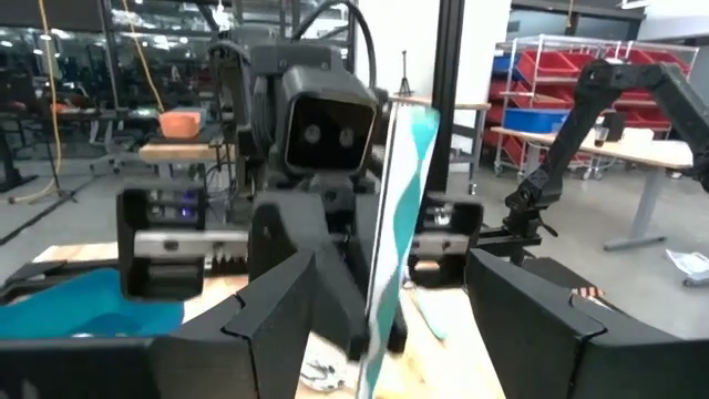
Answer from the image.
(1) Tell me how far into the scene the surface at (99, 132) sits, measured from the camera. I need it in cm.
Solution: about 410 cm
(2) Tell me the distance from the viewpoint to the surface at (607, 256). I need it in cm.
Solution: about 273 cm
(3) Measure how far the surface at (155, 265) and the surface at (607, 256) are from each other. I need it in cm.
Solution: about 328 cm
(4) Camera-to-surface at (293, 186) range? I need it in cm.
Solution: about 18 cm
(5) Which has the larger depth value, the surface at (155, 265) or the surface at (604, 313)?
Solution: the surface at (155, 265)
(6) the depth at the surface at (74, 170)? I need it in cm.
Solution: about 383 cm
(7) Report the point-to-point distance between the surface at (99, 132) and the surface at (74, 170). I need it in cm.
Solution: about 54 cm
